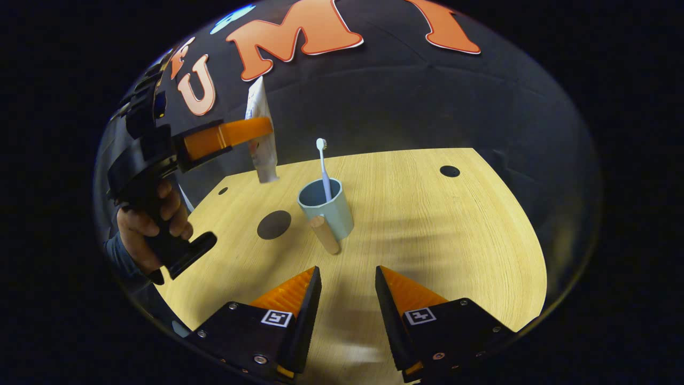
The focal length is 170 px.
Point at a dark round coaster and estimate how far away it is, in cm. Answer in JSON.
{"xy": [274, 225], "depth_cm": 36.2}
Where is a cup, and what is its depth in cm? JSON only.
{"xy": [333, 209], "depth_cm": 24.8}
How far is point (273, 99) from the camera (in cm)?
38.7
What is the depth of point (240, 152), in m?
0.580
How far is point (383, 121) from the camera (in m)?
0.402
